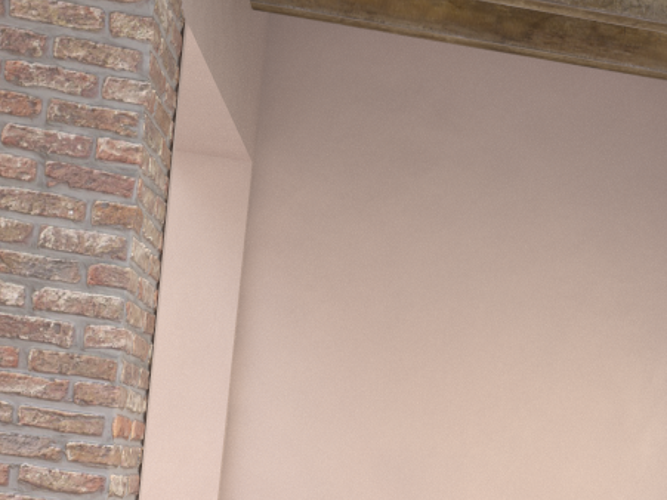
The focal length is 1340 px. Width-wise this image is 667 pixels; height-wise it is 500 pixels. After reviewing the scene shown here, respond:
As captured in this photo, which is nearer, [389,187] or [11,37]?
[11,37]

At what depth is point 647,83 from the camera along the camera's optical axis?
20.1 feet

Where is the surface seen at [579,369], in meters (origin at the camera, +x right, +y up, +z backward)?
(1.07, -0.49, -5.94)

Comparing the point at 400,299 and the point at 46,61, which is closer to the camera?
the point at 46,61

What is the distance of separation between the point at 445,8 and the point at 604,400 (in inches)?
68.0

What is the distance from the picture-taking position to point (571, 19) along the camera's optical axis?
5.50 meters

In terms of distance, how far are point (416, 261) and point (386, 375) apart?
1.66ft

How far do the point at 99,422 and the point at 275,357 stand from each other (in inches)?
93.4

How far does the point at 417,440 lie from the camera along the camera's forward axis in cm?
593

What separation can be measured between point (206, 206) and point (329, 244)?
526 millimetres

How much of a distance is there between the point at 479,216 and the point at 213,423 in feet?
4.78

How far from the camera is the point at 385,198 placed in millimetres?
6086

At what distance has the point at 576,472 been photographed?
5.88 metres

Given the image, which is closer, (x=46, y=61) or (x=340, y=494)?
(x=46, y=61)

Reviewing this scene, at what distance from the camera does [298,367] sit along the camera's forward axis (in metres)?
5.99

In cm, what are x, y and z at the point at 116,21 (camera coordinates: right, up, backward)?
(-53, 54, -381)

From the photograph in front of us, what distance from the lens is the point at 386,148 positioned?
241 inches

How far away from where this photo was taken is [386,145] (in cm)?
612

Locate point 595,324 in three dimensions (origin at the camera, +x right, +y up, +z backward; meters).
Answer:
(1.14, -0.30, -5.97)

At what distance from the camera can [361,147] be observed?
6121 mm

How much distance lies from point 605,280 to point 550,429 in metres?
0.70
